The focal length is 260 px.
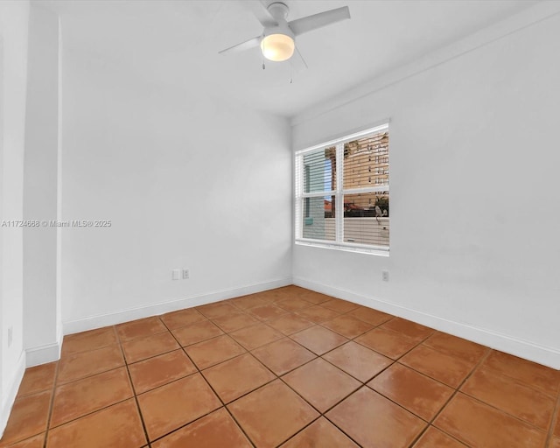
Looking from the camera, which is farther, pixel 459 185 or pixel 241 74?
pixel 241 74

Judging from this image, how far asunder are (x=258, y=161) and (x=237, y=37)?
5.50 feet

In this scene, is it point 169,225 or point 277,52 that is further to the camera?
point 169,225

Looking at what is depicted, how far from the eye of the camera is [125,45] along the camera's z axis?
2.34m

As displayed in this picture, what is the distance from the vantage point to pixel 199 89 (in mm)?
3119

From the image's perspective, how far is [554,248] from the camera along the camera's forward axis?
1.89 m

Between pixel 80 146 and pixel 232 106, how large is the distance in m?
1.80

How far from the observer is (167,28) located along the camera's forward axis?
6.97ft

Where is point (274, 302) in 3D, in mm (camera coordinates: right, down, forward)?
(-72, 997, 3320)

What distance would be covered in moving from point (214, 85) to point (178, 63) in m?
0.52

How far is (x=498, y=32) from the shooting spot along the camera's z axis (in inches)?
82.6

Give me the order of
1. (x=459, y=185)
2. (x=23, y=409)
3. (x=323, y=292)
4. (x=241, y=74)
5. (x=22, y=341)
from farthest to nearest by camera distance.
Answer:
(x=323, y=292) > (x=241, y=74) > (x=459, y=185) > (x=22, y=341) > (x=23, y=409)

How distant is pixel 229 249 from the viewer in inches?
137

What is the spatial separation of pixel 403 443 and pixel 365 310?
180 centimetres

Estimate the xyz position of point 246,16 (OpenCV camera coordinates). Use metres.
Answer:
(-0.26, -1.59, 2.00)

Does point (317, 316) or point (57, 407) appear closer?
point (57, 407)

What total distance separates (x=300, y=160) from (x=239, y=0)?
2415 millimetres

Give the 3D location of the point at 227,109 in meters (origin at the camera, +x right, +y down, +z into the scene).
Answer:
(-0.69, -1.50, 3.42)

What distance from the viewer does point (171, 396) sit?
5.26ft

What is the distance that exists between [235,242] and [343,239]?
4.77 ft

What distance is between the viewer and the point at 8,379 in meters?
1.53

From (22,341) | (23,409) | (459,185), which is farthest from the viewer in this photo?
(459,185)

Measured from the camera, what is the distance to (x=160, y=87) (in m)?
2.92
